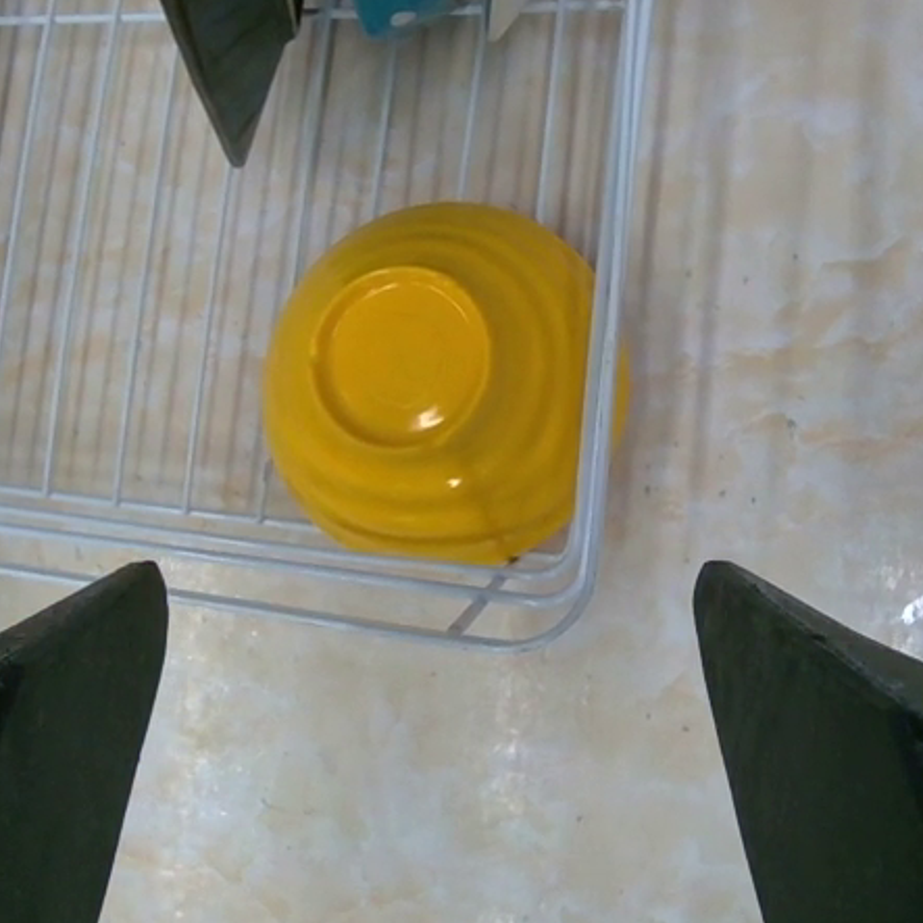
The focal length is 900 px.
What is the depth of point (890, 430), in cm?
29.7
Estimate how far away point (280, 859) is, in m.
0.333
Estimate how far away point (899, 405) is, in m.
0.297
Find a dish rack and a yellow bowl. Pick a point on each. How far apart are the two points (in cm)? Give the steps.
Dish rack: at (34, 265), depth ≈ 38.4 cm
Yellow bowl: at (432, 328), depth ≈ 26.1 cm
Offset in the image plane ≈ 17.9 cm
Depth offset = 38.4 - 26.1 = 12.3 cm
Distance = sqrt(offset in the image plane^2 + depth offset^2) = sqrt(17.9^2 + 12.3^2) = 21.7 cm
